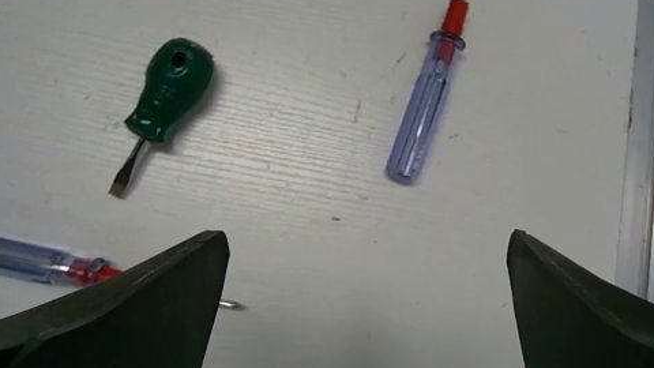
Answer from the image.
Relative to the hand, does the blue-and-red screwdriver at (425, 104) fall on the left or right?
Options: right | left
right
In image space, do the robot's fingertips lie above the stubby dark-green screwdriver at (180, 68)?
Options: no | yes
no
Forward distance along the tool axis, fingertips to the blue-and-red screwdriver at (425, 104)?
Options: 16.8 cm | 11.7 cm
16.8 cm
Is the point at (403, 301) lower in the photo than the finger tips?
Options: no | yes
yes
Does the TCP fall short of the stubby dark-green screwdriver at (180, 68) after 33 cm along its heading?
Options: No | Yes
No
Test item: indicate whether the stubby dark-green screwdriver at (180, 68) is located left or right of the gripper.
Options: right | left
left
